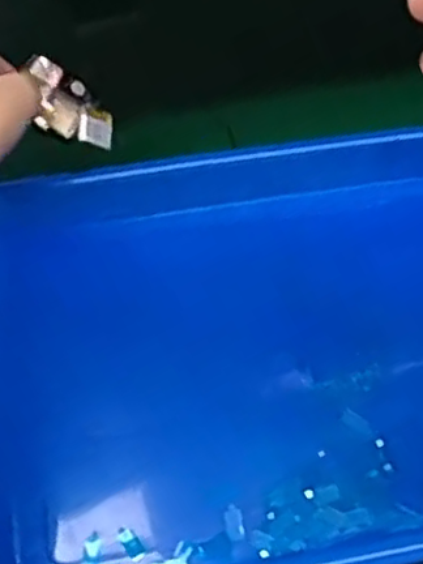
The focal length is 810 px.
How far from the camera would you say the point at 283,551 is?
1.227ft

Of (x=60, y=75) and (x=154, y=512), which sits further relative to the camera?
(x=60, y=75)

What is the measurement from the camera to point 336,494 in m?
0.390

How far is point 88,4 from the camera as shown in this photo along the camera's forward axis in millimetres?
1321

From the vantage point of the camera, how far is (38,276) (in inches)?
18.71

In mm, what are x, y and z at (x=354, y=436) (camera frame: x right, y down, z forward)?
(73, 79, 405)

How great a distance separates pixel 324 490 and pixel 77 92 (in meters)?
0.265

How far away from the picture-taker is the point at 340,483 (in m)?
0.392

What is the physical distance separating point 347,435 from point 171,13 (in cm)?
103.3

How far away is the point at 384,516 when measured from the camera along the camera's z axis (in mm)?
381

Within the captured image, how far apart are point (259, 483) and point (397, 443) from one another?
7.3 centimetres

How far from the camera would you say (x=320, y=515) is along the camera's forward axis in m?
0.384

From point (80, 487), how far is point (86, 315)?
0.354 ft

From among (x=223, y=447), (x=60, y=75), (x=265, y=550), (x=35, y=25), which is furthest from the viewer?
(x=35, y=25)

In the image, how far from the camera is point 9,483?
1.318 ft

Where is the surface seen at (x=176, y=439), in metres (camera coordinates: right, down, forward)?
(-0.018, 0.083, 0.426)

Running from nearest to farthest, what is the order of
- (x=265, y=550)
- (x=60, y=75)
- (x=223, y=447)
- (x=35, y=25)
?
(x=265, y=550)
(x=223, y=447)
(x=60, y=75)
(x=35, y=25)

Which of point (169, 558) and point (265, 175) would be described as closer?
point (169, 558)

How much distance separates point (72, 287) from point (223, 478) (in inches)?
5.86

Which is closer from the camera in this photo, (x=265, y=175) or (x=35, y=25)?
(x=265, y=175)

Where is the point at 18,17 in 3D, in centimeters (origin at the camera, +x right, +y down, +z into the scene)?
(-29.0, -39.8, 133.5)

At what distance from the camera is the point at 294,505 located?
38.9cm

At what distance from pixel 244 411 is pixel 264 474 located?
40 millimetres
